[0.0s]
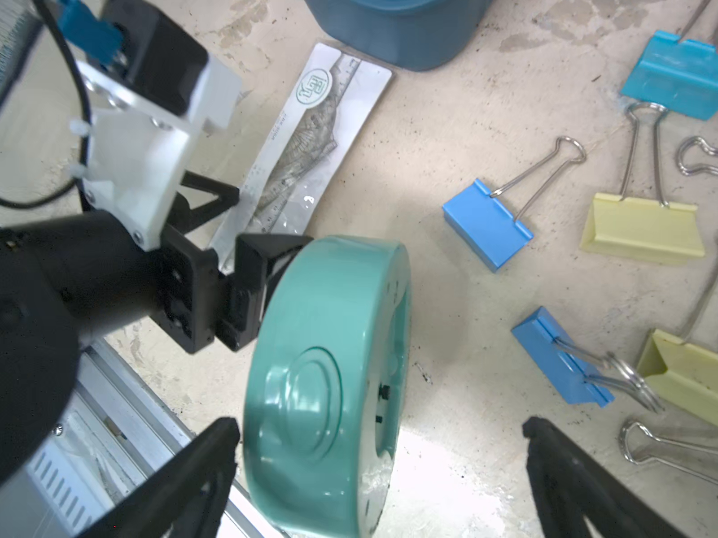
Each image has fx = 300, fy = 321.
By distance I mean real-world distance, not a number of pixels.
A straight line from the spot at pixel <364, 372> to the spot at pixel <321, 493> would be 35 mm long.
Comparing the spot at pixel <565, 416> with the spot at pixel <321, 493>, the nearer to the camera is the spot at pixel <321, 493>.
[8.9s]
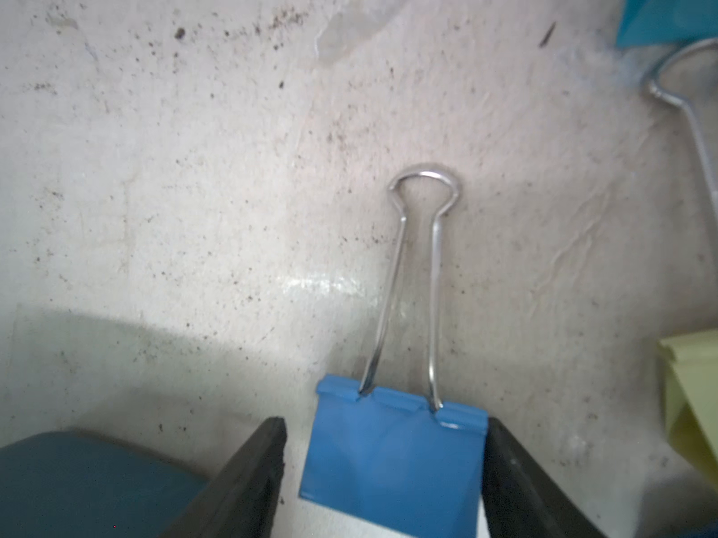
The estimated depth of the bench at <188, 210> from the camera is 127 mm.
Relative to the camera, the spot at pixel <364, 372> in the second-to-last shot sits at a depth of 90 mm.
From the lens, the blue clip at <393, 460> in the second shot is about 87 mm away.
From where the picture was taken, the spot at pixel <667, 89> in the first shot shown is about 170 mm away.
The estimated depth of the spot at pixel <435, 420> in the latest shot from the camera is 86 mm.
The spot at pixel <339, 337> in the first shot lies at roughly 94 mm from the camera.
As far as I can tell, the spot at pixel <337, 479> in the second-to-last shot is 88 mm from the camera.
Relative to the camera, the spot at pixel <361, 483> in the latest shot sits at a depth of 88 mm.
